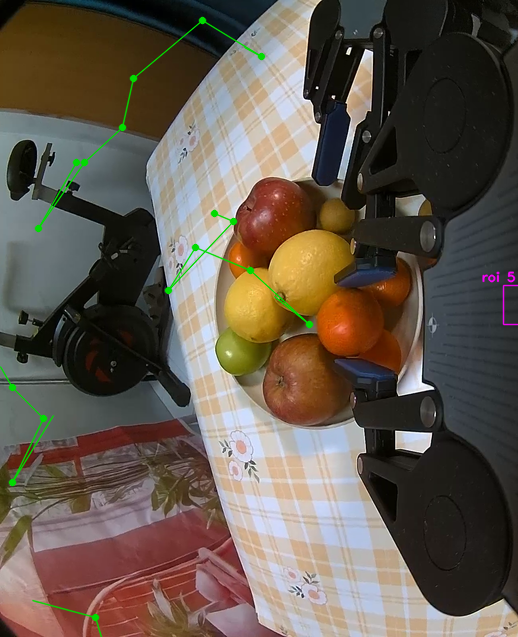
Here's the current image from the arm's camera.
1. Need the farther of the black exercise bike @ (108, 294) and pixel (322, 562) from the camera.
the black exercise bike @ (108, 294)
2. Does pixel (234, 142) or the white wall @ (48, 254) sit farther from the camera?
the white wall @ (48, 254)
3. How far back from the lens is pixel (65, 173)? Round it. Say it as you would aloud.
ninety-one centimetres
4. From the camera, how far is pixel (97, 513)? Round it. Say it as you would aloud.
fifty centimetres
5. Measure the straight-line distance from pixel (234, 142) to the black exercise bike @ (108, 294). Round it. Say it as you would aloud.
ninety-nine centimetres
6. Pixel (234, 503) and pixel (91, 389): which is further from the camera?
pixel (91, 389)
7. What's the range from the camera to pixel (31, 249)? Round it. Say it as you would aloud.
ninety-five centimetres
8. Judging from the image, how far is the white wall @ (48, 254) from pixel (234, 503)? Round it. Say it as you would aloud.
one hundred twenty-eight centimetres
